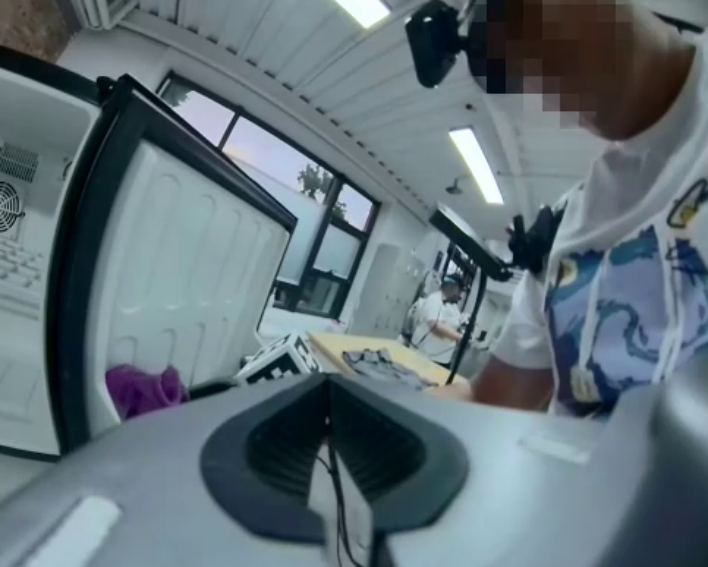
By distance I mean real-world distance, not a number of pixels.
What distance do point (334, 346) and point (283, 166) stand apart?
2.074 meters

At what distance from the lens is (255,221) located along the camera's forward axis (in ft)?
1.056

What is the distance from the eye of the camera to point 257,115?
1791mm

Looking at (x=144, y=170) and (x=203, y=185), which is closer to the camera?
(x=144, y=170)

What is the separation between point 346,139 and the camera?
222.1cm

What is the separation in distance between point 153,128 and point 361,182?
3.025 meters

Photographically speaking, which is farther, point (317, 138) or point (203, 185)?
point (317, 138)

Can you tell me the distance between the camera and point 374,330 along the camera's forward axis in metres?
2.943

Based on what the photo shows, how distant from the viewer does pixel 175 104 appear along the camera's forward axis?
127.6 centimetres

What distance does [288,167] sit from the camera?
2238 millimetres

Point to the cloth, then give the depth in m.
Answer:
(145, 386), 0.160 m

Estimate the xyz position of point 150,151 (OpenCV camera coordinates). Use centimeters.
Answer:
(-15.6, -10.3, 11.2)

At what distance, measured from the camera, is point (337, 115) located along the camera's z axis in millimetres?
1905

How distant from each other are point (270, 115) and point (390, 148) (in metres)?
1.347

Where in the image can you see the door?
(195, 280)

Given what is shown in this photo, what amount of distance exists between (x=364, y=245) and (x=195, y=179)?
3154 millimetres

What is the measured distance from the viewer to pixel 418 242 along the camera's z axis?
144.91 inches

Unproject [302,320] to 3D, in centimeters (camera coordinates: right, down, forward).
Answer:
(-65.5, 48.1, 280.4)

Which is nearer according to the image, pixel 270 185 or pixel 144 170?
pixel 144 170
